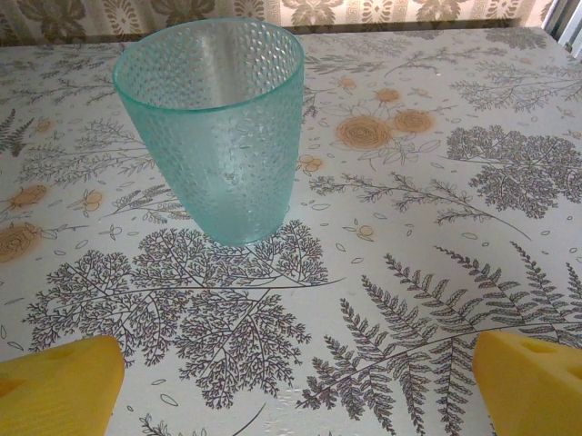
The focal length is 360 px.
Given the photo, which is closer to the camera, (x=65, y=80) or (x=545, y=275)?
(x=545, y=275)

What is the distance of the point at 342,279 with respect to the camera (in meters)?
0.19

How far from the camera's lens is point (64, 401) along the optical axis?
0.07 metres

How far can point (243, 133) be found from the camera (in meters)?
0.13

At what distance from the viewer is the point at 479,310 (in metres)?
0.17

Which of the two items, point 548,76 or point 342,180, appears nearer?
point 342,180

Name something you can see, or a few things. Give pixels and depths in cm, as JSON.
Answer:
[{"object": "pale teal dimpled plastic cup", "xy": [214, 127], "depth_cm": 12.5}]

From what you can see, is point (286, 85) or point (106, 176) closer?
point (286, 85)

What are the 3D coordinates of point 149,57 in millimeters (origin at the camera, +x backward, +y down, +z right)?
(-153, -70, -63)

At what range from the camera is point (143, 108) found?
0.12m

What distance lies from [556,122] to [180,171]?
284mm

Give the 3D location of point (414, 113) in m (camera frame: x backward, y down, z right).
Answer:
(-0.283, -0.084, 0.096)

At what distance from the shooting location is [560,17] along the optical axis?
15.29 inches

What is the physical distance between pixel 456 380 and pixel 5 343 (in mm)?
212

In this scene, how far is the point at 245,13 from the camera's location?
0.39 m

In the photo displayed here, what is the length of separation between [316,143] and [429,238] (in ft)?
0.35

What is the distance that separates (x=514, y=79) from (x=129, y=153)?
0.33 m

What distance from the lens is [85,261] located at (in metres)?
0.20
